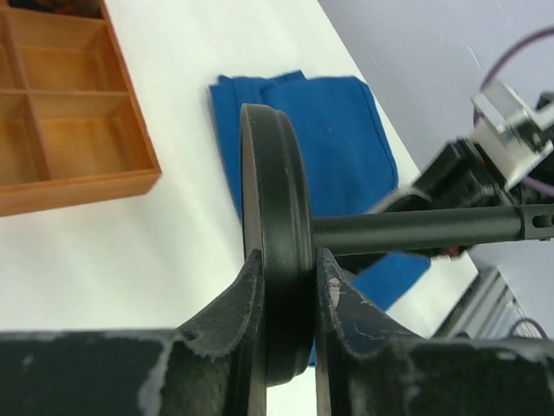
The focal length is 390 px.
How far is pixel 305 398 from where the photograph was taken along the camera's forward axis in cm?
42.1

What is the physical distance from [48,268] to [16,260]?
23 millimetres

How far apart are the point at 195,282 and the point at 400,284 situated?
0.301 metres

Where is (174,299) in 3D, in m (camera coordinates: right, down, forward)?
(-0.098, 0.088, 0.384)

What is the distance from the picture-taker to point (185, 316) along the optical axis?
38.4 cm

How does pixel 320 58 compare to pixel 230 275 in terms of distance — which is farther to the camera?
pixel 320 58

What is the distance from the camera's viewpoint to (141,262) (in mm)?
381

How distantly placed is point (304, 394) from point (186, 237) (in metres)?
0.211

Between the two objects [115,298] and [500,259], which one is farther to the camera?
[500,259]

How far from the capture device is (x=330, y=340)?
0.075 meters

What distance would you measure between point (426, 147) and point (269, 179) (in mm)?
704

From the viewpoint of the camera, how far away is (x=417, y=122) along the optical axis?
75.5 centimetres

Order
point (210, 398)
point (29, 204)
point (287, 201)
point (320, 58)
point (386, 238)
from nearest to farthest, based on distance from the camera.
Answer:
point (210, 398), point (287, 201), point (386, 238), point (29, 204), point (320, 58)

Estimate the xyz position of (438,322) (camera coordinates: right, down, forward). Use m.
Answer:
(0.249, 0.177, 0.592)

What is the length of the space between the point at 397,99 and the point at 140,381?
0.809m

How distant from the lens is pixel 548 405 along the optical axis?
3.0cm

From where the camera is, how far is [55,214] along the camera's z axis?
355 mm

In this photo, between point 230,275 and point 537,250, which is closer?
point 230,275

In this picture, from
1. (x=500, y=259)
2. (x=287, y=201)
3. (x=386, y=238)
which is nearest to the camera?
(x=287, y=201)

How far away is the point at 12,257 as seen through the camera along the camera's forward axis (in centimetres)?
32.5

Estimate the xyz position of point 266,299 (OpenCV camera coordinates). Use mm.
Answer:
(-3, 28, 120)

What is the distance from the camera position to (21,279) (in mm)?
323

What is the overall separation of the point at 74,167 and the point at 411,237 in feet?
1.069
